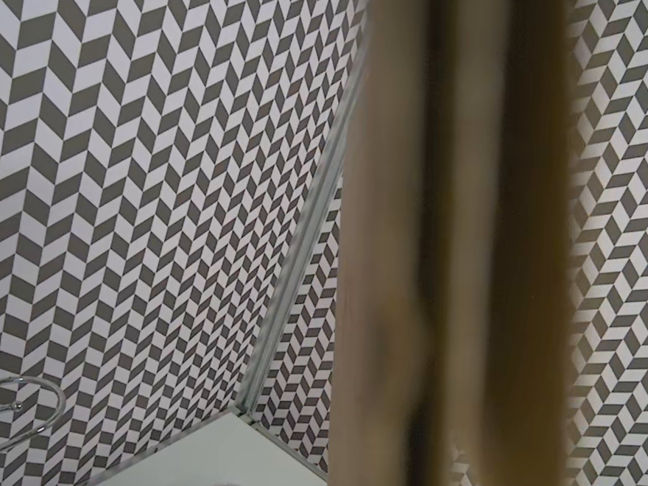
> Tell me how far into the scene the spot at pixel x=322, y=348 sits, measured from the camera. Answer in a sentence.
The depth of the spot at pixel x=322, y=348 is 902 millimeters.
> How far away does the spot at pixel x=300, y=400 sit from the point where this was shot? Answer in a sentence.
Relative to the camera, the spot at pixel x=300, y=400 sits at a depth of 926 millimeters.
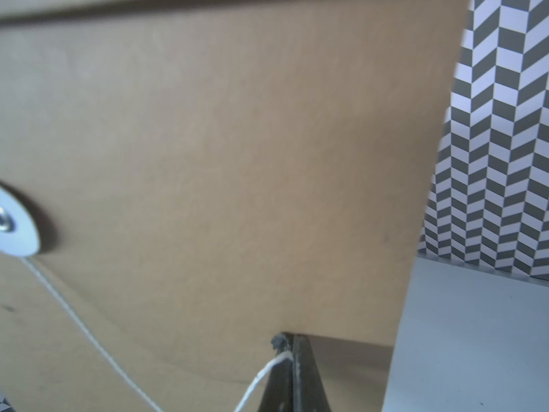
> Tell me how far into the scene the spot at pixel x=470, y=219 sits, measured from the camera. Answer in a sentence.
The depth of the spot at pixel x=470, y=219 is 416 millimeters.
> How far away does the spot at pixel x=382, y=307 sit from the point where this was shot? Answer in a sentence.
Relative to the camera, the spot at pixel x=382, y=307 sits at a depth of 78 millimeters.
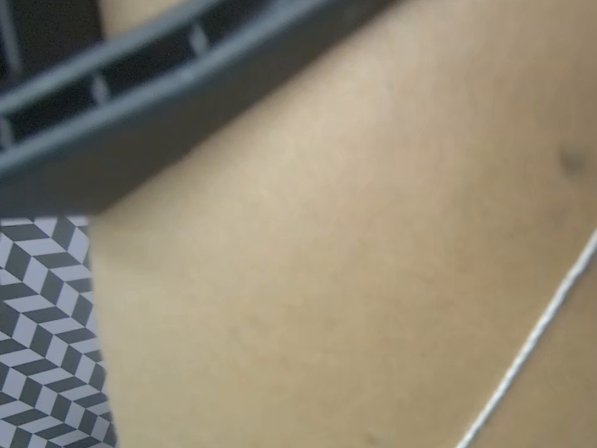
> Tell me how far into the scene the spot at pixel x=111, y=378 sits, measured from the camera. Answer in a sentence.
The depth of the spot at pixel x=111, y=378 is 104 millimeters.
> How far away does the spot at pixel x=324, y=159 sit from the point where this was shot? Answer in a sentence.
Relative to the camera, the spot at pixel x=324, y=159 sits at a depth of 66 millimeters.
